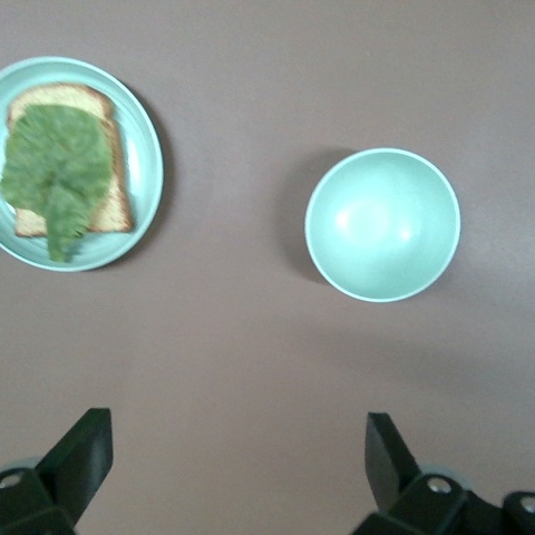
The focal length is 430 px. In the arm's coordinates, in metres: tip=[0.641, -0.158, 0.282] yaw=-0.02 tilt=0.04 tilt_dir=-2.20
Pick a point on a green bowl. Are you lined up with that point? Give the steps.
Green bowl: pixel (382, 217)
Spot straight below the gripper: (263, 298)
Gap right in the picture ≈ 0.118 m
Gap up in the picture ≈ 0.079 m
Picture right, in the arm's axes = (cos(yaw), sin(yaw)) = (cos(-0.02), sin(-0.02)) = (1.000, -0.020)
Picture up, in the arm's axes = (-sin(yaw), cos(yaw)) = (0.020, 1.000)
Move = gap right × picture right + gap up × picture up = 0.118 × (1.000, -0.020) + 0.079 × (0.020, 1.000) = (0.120, 0.077) m
Target = tip + move = (0.641, -0.158) + (0.120, 0.077) = (0.761, -0.081) m
Distance to move = √(0.120² + 0.077²) = 0.143 m
Lined up (within 0.02 m)? 0.143 ≥ 0.02, so no
